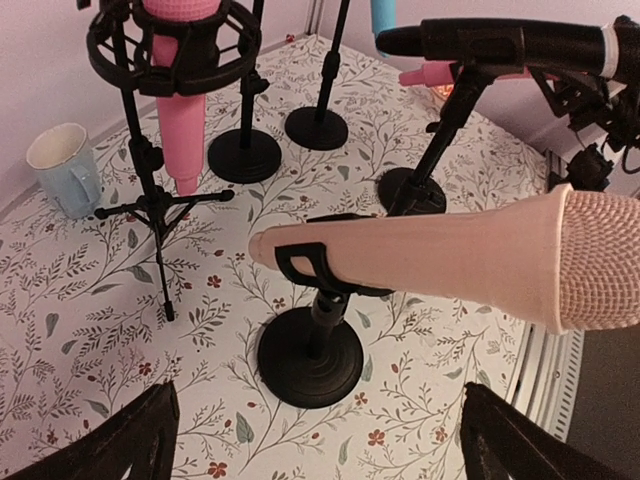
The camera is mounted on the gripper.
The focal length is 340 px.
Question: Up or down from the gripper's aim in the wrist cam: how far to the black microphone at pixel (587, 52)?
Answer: Up: 12.9 centimeters

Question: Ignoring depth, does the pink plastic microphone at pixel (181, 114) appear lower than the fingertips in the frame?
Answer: No

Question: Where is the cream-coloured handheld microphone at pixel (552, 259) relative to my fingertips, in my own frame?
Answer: Right: 6.5 centimeters / up: 4.7 centimeters / forward: 0.6 centimeters

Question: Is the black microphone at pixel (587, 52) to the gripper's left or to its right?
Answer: Right

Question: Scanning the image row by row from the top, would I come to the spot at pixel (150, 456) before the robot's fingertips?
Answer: No

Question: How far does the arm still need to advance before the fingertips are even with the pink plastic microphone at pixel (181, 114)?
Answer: 14.8 centimeters

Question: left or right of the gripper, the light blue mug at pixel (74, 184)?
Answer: Left

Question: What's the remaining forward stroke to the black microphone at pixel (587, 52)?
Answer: 12.2 centimeters

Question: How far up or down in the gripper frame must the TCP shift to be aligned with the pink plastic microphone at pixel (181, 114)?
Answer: Up: 7.2 centimeters

